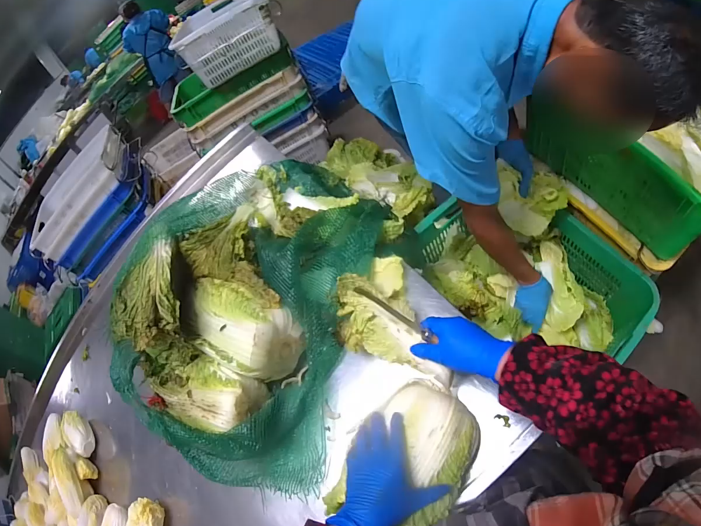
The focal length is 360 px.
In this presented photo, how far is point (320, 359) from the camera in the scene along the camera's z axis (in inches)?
22.78

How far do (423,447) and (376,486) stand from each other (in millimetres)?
76

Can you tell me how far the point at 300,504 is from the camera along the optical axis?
1.665 ft

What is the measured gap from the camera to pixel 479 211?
2.160 feet

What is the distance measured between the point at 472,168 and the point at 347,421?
1.535ft

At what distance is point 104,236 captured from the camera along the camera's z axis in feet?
4.70

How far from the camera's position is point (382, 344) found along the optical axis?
0.51 metres

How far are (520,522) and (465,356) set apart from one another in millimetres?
226

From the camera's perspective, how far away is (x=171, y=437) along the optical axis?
0.46 meters

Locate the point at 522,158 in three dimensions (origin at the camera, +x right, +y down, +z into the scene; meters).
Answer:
(0.409, -0.269, 0.782)

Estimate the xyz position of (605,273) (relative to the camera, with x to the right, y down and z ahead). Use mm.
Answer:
(681, 14, 792)

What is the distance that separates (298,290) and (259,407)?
0.21 meters

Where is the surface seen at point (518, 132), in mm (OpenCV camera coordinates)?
(398, -337, 781)

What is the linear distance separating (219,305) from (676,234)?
3.221 ft

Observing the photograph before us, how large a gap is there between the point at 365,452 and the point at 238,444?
21.4 centimetres

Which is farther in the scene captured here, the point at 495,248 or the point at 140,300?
the point at 495,248

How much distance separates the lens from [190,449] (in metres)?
0.46

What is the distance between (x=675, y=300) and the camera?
3.384 feet

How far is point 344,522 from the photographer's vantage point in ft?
1.00
